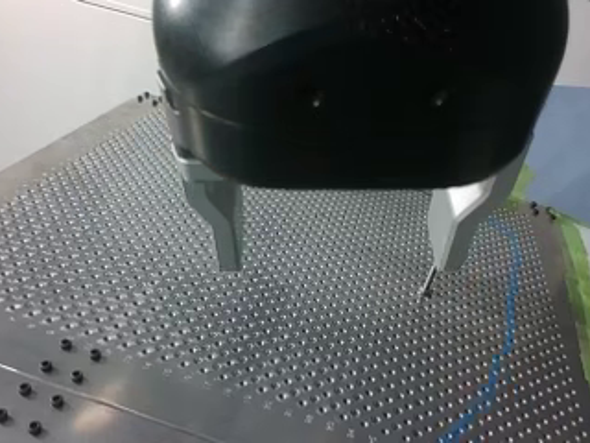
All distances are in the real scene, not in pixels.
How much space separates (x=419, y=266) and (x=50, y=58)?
4.437 ft

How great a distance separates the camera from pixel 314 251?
2.470 ft

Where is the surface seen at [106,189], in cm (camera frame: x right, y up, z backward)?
(-26.3, 4.5, -78.3)

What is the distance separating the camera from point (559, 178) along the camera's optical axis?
1233mm

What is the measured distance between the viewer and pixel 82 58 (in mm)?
1622

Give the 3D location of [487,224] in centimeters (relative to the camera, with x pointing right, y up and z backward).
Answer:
(32.1, -0.5, -93.5)

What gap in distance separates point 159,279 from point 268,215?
22.5cm

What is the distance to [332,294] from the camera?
68.0cm

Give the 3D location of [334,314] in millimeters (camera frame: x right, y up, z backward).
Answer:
(46, -108, -647)

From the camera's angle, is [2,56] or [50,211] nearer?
[50,211]

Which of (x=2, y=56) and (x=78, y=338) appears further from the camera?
(x=2, y=56)

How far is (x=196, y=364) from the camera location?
0.538 m

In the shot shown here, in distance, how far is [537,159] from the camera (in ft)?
4.178

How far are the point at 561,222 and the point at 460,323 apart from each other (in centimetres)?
43.6

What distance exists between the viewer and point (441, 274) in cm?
77.0

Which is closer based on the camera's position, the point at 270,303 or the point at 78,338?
the point at 78,338

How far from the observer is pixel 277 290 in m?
0.664

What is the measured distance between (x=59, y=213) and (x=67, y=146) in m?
0.196

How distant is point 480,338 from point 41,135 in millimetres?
1571

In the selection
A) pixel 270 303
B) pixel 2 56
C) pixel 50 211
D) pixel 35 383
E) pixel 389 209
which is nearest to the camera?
pixel 35 383

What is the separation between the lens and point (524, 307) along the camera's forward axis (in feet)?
2.431

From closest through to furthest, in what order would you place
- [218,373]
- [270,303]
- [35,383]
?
[35,383], [218,373], [270,303]

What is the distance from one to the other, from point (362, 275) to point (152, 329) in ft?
0.934
